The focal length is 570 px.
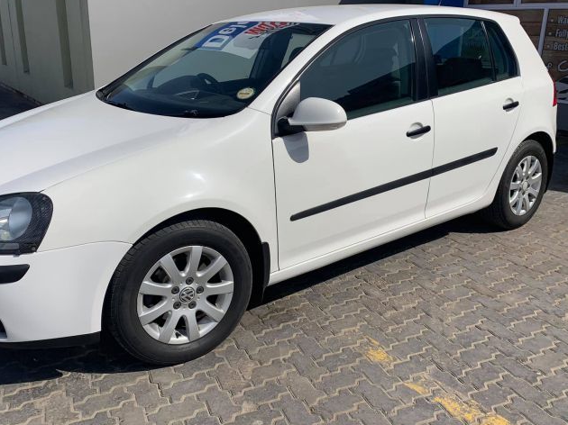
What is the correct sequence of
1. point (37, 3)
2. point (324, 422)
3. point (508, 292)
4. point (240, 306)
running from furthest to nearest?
point (37, 3) → point (508, 292) → point (240, 306) → point (324, 422)

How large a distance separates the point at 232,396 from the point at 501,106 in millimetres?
2784

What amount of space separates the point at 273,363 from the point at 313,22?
2.02m

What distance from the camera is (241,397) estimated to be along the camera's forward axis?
270cm

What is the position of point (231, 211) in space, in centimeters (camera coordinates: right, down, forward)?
(-26, -1, 283)

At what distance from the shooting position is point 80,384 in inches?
109

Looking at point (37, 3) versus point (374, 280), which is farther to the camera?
point (37, 3)

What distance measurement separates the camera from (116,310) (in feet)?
8.53

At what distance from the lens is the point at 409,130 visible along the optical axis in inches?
137

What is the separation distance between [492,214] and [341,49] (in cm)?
204

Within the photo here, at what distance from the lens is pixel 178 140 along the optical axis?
2742 mm

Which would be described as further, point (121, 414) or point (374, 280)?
point (374, 280)

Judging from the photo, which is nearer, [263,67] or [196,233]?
[196,233]

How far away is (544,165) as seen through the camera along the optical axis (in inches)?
184

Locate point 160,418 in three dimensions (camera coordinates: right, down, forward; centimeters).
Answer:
(-55, 91, 255)

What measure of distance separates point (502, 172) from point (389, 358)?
1.99 m

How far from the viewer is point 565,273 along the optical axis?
3997mm

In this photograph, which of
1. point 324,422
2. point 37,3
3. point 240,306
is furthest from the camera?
point 37,3

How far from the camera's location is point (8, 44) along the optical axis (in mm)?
12644

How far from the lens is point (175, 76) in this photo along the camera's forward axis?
142 inches

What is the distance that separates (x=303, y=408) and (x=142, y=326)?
84 centimetres

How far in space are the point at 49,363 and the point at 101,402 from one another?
451 millimetres

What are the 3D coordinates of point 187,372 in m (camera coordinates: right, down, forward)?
(-0.48, 0.80, 2.87)
